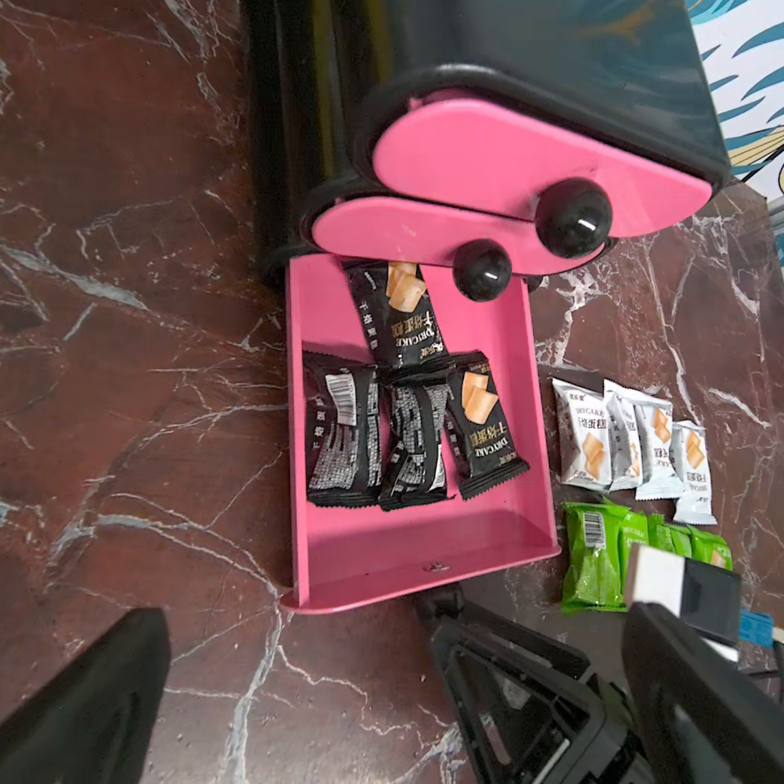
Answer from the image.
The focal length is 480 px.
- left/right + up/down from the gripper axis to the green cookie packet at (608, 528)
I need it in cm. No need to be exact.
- Right: 16 cm, then down: 18 cm.
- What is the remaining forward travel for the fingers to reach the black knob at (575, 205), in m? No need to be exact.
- Roughly 0.13 m.
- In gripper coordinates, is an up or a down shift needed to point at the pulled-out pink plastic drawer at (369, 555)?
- Down.
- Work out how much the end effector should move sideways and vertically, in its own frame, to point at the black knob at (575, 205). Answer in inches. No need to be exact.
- Right: 3 in, then up: 2 in.
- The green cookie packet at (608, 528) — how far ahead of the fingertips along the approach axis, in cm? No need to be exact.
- Roughly 20 cm.
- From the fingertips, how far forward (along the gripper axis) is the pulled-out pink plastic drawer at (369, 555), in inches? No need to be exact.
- Roughly 5 in.
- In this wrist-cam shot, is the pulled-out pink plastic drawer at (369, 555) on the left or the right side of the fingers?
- Left.
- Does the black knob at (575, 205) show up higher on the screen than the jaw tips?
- Yes.
